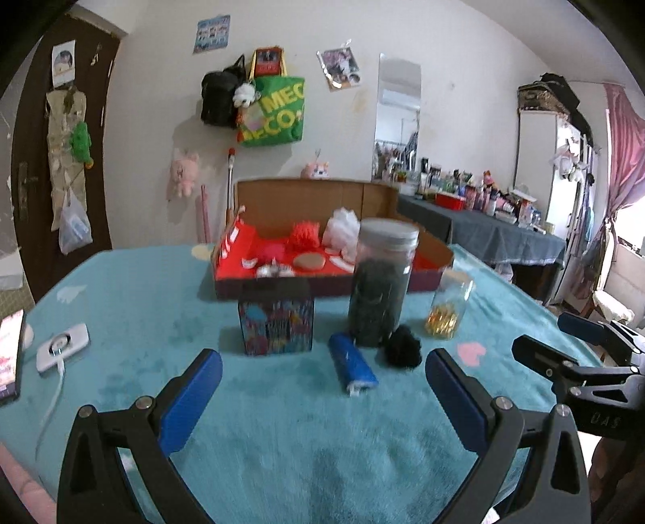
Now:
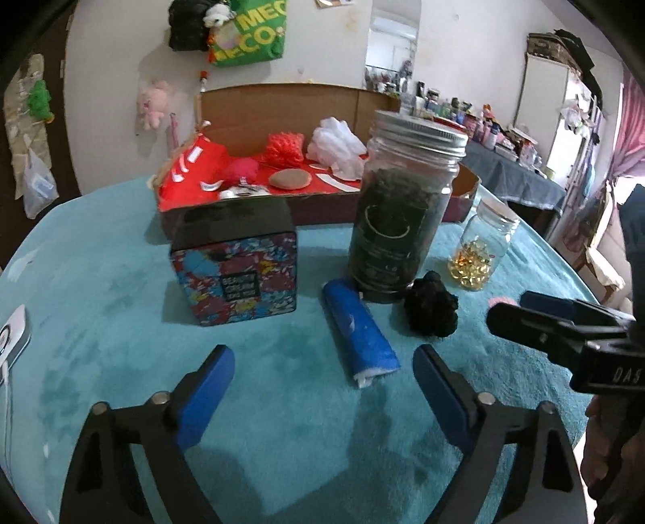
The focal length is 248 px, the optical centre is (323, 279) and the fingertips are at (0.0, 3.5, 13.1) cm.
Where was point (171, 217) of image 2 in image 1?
[232, 286]
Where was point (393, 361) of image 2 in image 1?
[374, 381]
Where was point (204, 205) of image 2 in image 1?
[248, 279]
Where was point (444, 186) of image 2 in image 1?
[405, 268]
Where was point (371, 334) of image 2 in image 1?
[360, 364]
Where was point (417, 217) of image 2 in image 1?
[386, 289]
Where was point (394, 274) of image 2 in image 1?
[376, 327]
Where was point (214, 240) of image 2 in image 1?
[265, 300]
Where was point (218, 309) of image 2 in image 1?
[261, 345]
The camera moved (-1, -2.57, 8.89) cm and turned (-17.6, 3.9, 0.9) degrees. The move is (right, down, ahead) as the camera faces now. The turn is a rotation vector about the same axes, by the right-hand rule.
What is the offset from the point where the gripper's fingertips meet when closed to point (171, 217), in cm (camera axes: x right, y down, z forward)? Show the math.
In image 1: (232, 286)
Lens distortion: too large to triangulate
Depth by eye ≈ 18.9 cm
Right of the camera ≈ -13.7 cm
Down from the camera ≈ -5.6 cm
Offset = (right, down, depth) − fingertips = (-13.7, -5.6, 18.9) − (0.0, 3.5, 13.1) = (-13.7, -9.1, 5.8) cm
If I closed now, would that point be between the fingertips? no
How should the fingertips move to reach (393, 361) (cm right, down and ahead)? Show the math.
In image 1: (374, 381)
Lens distortion: small
Without the rotation = (374, 381) rotated by (17.6, -3.9, -0.9) degrees = (354, 298)
Disparity in y = 298 − 361 = -63 px
Pixels from centre = 298 − 279 = 19 px
Depth = (focal length × move down − pixels from centre × move ahead) / disparity = (248 × (-2.57) − 19 × 8.89) / (-63) = (-637.36 − 168.91) / (-63) = -806.27 / (-63) = 12.8 cm
Right of the camera ≈ 3.9 cm
Down from the camera ≈ 4.5 cm
Offset = (right, down, depth) − fingertips = (3.9, 4.5, 12.8) − (0.0, 3.5, 13.1) = (3.9, 1.0, -0.3) cm
If I closed now, would that point be between the fingertips? maybe
